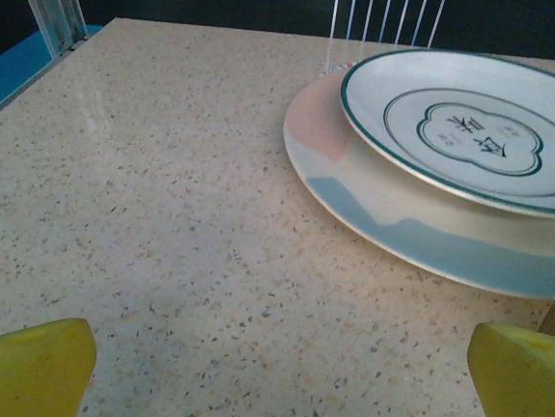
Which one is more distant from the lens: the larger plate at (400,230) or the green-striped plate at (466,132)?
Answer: green-striped plate
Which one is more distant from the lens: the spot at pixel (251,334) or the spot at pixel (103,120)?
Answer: spot at pixel (103,120)
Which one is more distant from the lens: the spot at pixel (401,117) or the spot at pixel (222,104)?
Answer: spot at pixel (222,104)
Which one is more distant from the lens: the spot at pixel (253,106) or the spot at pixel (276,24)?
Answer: spot at pixel (276,24)
